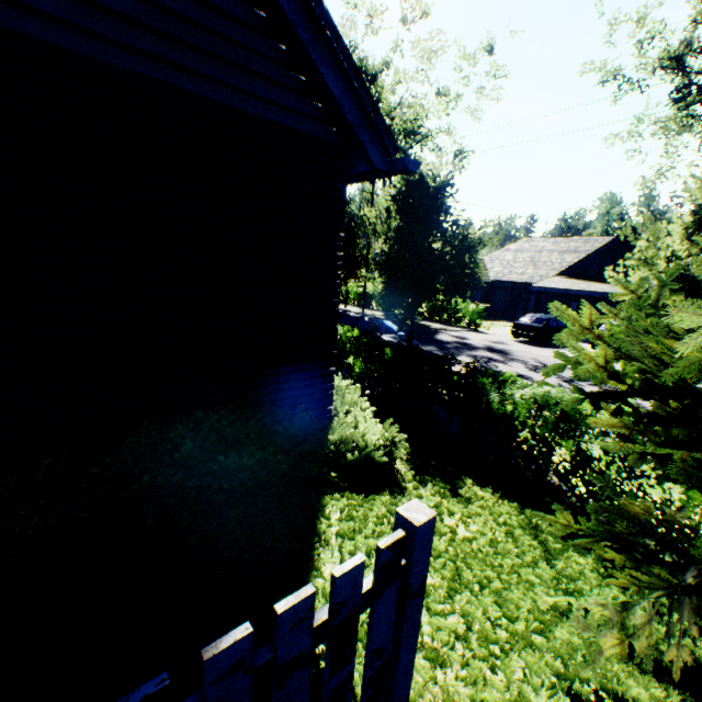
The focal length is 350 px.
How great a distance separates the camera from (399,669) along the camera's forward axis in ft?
5.22

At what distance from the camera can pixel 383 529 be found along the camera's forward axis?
11.6 feet

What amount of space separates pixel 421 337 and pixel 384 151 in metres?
16.7

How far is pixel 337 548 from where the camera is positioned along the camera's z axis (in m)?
3.22

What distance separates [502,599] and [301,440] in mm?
2394

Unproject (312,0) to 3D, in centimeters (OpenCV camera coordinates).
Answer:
(-33, -297, 297)

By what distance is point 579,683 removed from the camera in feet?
8.02

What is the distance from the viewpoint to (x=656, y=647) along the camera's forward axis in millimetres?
3115

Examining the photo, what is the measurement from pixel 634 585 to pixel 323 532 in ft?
10.1

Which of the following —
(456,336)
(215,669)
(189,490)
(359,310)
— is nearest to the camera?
(215,669)

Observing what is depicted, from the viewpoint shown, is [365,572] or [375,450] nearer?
[365,572]

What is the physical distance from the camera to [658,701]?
2463mm

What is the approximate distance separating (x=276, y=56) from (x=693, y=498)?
22.8 feet

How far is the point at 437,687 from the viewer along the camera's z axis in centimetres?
218

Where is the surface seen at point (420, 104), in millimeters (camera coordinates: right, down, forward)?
(5324, -18822, 26828)

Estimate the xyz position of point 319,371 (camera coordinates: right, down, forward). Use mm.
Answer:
(-419, 272, 4699)

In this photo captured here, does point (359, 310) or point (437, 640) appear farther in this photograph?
point (359, 310)

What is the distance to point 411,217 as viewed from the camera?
35.3 feet

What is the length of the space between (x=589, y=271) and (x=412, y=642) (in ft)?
107

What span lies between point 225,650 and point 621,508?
399cm

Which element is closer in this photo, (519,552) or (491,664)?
(491,664)

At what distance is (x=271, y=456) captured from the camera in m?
3.46

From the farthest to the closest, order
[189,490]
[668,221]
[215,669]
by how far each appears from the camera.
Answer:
[668,221] > [189,490] > [215,669]
